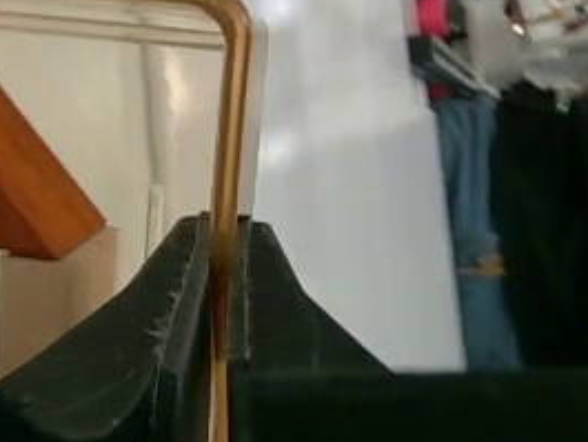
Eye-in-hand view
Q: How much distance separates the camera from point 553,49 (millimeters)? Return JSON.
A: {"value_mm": 936}
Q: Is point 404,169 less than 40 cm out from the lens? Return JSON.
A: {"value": false}
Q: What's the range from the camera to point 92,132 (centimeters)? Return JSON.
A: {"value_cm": 16.7}
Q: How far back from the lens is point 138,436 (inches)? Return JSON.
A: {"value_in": 2.7}
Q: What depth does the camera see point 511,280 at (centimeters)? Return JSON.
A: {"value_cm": 103.3}
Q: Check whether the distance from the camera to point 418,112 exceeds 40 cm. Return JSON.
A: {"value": true}
